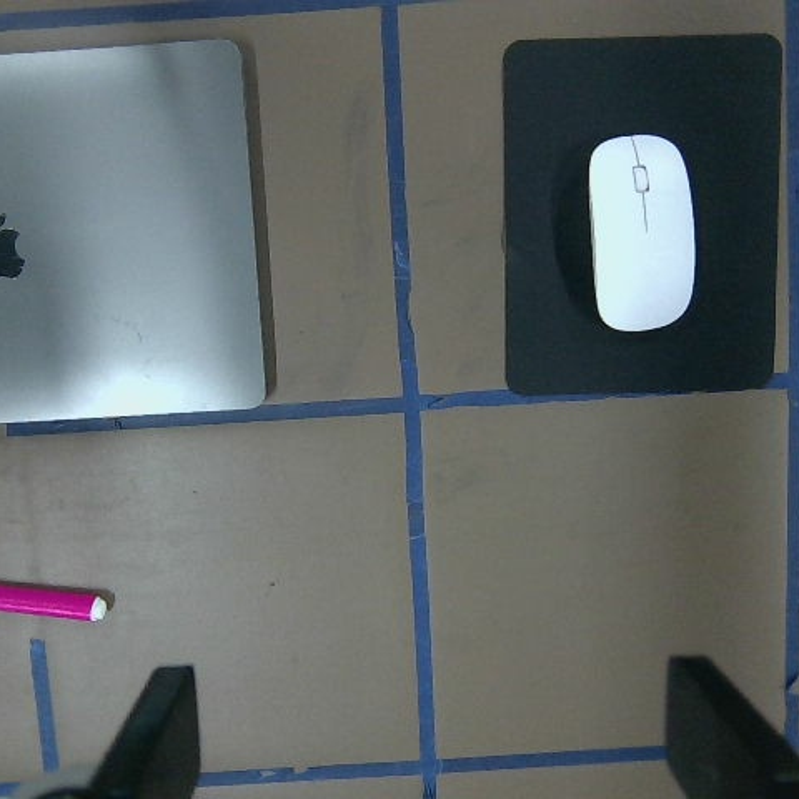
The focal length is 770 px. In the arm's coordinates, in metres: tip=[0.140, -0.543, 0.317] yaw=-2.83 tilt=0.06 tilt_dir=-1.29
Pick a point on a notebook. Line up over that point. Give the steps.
Notebook: at (45, 232)
Where the gripper would land: (390, 465)
Gap right in the image: about -0.201 m
Gap up in the image: about 0.145 m
Image right, in the arm's axes = (cos(yaw), sin(yaw)) = (cos(-2.83), sin(-2.83)) = (-0.952, -0.307)
Image up, in the arm's axes = (-sin(yaw), cos(yaw)) = (0.307, -0.952)
Move = gap right * image right + gap up * image up = -0.201 * (-0.952, -0.307) + 0.145 * (0.307, -0.952) = (0.236, -0.076) m
New position = tip + move = (0.140, -0.543) + (0.236, -0.076) = (0.376, -0.619) m
Distance to move = sqrt(0.236^2 + (-0.076)^2) = 0.248 m
Lined up already (within 0.02 m)? 0.248 >= 0.02, so no
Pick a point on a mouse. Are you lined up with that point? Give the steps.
Mouse: at (638, 173)
Where the gripper would land: (390, 465)
Gap right in the image: about 0.142 m
Gap up in the image: about 0.167 m
Image right, in the arm's axes = (cos(yaw), sin(yaw)) = (cos(-2.83), sin(-2.83)) = (-0.952, -0.307)
Image up, in the arm's axes = (-sin(yaw), cos(yaw)) = (0.307, -0.952)
Move = gap right * image right + gap up * image up = 0.142 * (-0.952, -0.307) + 0.167 * (0.307, -0.952) = (-0.084, -0.203) m
New position = tip + move = (0.140, -0.543) + (-0.084, -0.203) = (0.056, -0.746) m
Distance to move = sqrt((-0.084)^2 + (-0.203)^2) = 0.220 m
Lined up (within 0.02 m)? 0.220 >= 0.02, so no
